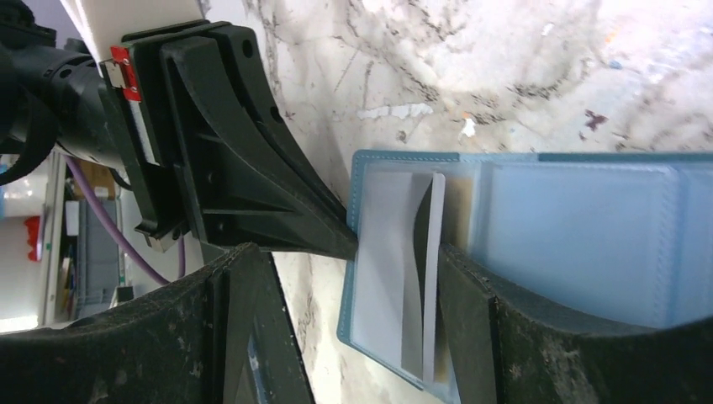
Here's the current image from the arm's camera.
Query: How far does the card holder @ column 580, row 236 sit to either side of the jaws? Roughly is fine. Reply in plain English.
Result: Approximately 8 centimeters right.
